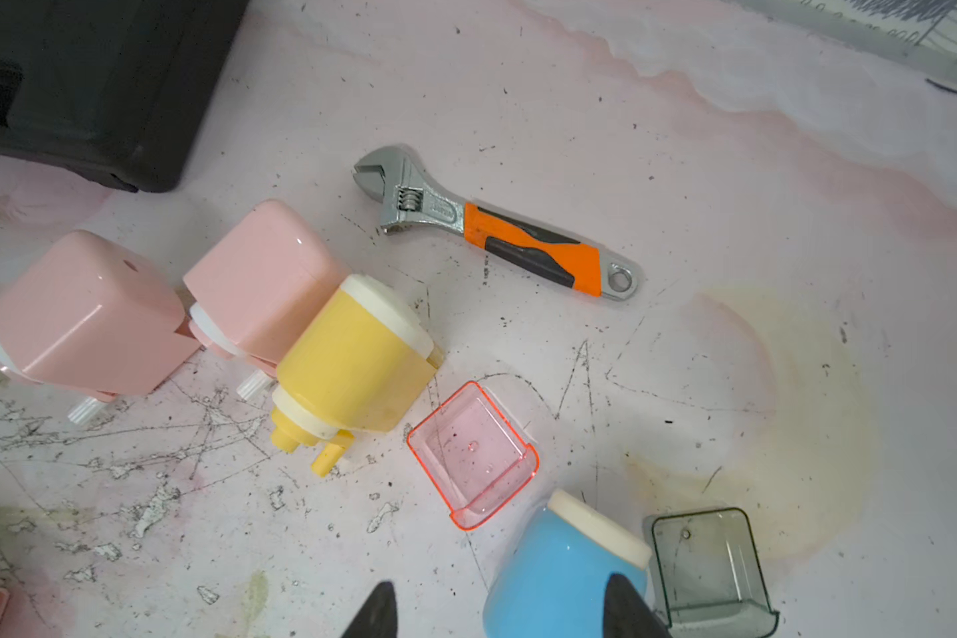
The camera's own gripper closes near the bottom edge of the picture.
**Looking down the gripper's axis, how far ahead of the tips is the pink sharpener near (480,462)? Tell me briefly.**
6.0 in forward.

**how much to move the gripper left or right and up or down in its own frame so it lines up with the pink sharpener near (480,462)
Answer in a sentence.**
The in-plane displacement from the gripper axis to the pink sharpener near (480,462) amounts to 0.4 in to the left and 3.6 in down.

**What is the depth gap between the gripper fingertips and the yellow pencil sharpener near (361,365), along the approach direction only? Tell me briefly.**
Something like 4.7 in.

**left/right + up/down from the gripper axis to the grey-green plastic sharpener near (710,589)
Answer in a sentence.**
The alignment correction needed for the grey-green plastic sharpener near (710,589) in the gripper frame is 4.7 in to the right and 5.3 in down.

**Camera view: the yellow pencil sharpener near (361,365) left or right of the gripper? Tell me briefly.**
Left, no doubt.

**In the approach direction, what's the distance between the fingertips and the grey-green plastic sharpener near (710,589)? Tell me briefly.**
About 4.1 in, forward only.

